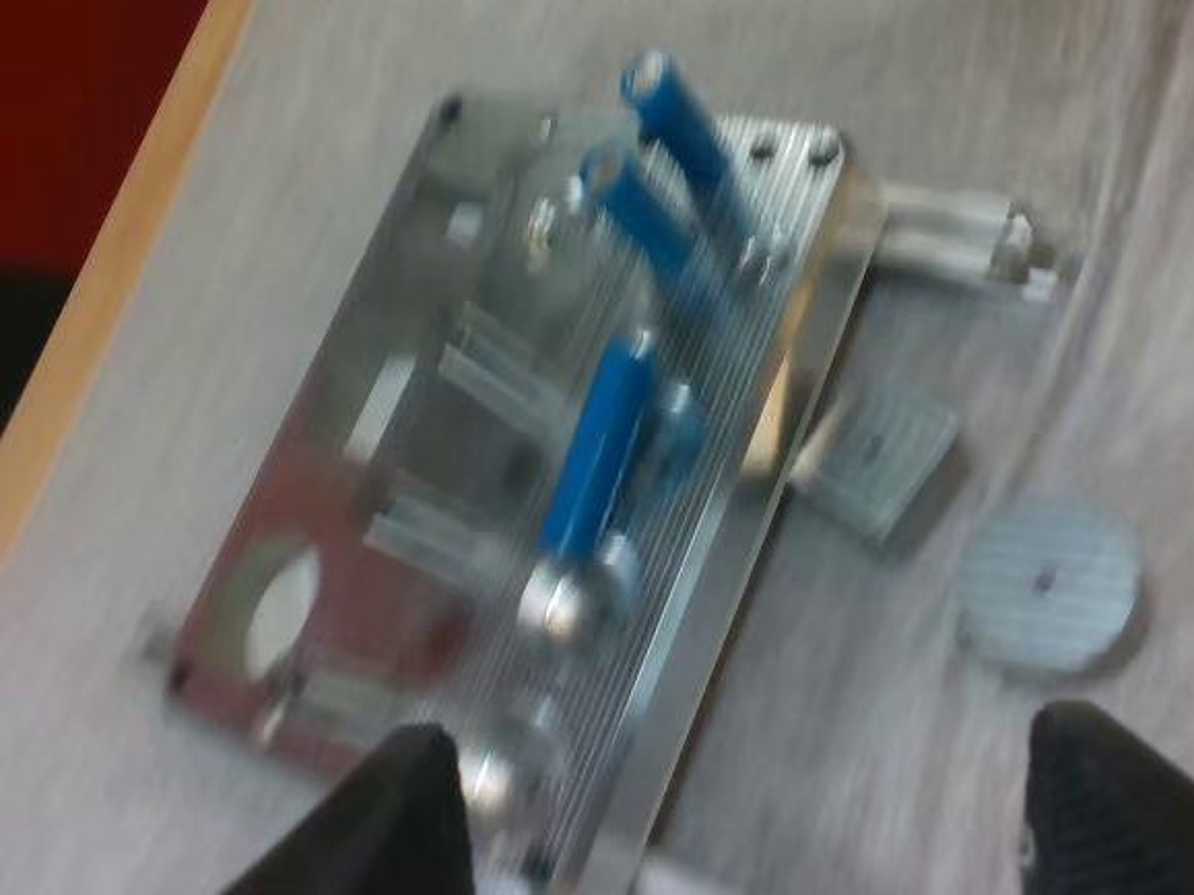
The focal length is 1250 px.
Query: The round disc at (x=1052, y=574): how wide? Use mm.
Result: Around 48 mm across.
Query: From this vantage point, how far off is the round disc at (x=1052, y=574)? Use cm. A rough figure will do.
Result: The camera is 35 cm from the round disc at (x=1052, y=574).
